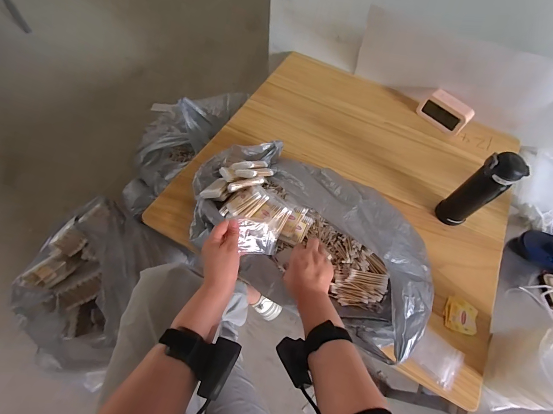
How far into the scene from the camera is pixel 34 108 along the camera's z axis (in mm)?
1725

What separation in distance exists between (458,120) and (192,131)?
0.77 m

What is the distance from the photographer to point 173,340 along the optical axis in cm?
36.4

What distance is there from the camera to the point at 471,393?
0.54 meters

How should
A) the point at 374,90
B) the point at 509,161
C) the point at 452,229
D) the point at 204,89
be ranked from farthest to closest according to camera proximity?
1. the point at 204,89
2. the point at 374,90
3. the point at 452,229
4. the point at 509,161

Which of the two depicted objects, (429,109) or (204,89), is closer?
(429,109)

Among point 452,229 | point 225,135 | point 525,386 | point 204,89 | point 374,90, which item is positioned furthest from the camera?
point 204,89

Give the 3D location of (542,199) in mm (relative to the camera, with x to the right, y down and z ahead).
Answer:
(748, -22, 802)

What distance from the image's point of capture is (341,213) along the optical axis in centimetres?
56.3

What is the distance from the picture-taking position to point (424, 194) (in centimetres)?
74.8

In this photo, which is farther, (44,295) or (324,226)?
(44,295)

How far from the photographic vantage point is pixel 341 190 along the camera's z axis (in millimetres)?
618

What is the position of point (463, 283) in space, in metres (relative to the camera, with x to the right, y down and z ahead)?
(0.426, 0.175, 0.649)

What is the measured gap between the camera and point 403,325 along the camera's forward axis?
477 mm

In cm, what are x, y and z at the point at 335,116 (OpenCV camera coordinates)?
(18.1, -28.0, 88.2)

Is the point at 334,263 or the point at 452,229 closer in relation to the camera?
the point at 334,263

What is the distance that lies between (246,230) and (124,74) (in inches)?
67.65

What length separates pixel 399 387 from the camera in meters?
0.95

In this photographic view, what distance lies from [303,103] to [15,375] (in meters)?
1.48

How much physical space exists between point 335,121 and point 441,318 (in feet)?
1.94

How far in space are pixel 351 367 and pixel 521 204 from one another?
27.90 inches

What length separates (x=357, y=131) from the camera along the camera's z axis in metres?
0.85

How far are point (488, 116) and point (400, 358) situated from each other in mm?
784
